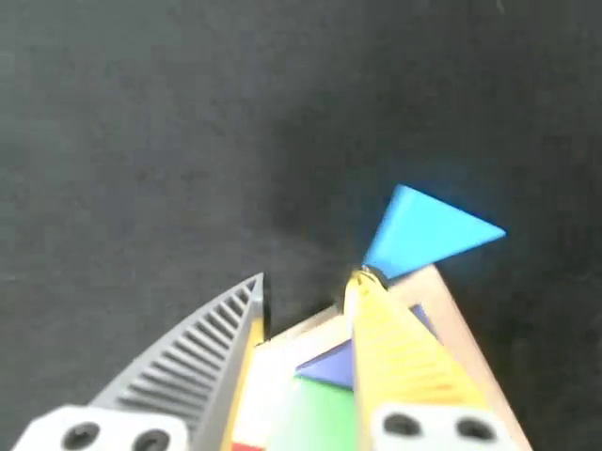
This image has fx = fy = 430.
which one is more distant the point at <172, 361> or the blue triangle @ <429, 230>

My answer is the blue triangle @ <429, 230>.

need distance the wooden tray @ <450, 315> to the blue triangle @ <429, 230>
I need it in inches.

About 1.1 in apart.

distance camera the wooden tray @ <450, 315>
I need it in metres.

0.138 m or so.

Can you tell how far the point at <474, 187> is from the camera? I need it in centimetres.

It's about 12.9 cm away.

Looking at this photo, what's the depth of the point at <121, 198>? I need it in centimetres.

13.4 cm, roughly.

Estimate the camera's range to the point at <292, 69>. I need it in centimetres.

Estimated at 12.1 cm.

